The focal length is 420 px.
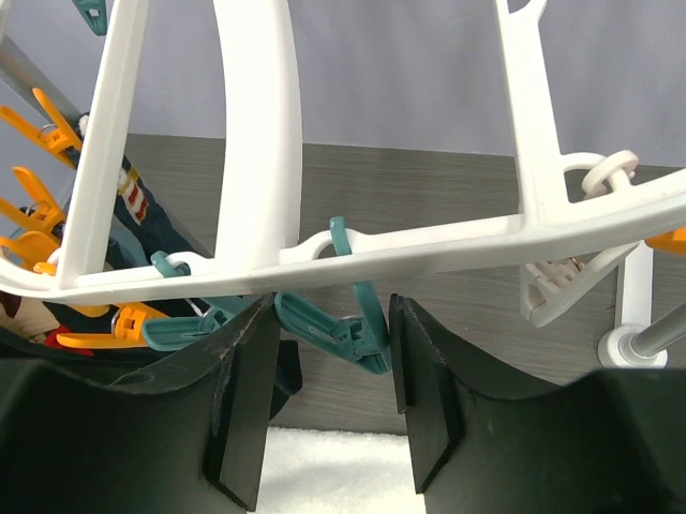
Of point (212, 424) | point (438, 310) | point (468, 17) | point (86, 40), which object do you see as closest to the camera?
point (212, 424)

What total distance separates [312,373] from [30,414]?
1.627 ft

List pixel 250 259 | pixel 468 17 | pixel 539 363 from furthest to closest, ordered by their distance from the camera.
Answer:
pixel 539 363
pixel 468 17
pixel 250 259

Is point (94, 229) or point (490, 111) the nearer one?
point (94, 229)

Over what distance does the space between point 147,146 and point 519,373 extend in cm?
79.6

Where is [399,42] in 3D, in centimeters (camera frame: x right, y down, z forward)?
(6.3, -24.8, 48.3)

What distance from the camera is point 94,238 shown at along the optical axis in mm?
163

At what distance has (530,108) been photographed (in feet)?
0.39

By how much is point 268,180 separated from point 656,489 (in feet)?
0.40

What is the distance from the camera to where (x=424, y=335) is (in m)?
0.10

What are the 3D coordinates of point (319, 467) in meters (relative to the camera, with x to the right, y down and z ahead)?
(-0.027, 0.230, 0.454)

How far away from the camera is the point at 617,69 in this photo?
1.482 feet

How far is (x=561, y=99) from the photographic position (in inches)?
19.79

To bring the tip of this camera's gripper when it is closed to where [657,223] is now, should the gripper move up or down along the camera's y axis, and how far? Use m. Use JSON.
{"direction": "up", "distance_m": 0.026}

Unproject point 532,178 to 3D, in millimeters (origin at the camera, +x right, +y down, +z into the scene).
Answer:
(50, -21, 111)

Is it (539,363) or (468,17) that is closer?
(468,17)

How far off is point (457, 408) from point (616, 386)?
1.63 inches

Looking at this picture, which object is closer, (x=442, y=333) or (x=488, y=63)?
(x=442, y=333)

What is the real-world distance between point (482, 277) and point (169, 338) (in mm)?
435

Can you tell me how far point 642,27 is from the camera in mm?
408

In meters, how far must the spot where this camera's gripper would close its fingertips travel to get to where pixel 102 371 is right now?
0.23

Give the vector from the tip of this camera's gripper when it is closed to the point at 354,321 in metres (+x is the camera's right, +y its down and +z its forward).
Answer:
(0.006, 0.006, 0.004)

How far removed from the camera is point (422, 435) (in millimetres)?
103

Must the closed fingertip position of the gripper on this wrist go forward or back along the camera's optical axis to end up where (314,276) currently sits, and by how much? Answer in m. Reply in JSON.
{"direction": "back", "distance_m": 0.022}

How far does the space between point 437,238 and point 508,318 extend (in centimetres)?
43.6

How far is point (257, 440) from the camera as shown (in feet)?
0.36

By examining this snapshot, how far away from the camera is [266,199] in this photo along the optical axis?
0.14 meters
